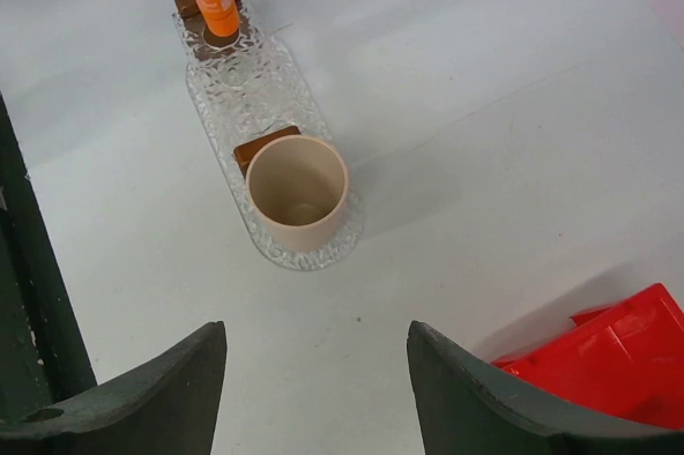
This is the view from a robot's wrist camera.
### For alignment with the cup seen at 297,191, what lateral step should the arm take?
Estimate: 0.8 inches to the left.

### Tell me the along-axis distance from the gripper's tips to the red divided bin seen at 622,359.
It's 4.8 inches.

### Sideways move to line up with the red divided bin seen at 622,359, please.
Best guess: 11.1 inches to the right.

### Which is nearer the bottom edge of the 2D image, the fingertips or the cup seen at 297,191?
The fingertips are closer to the bottom edge than the cup seen at 297,191.

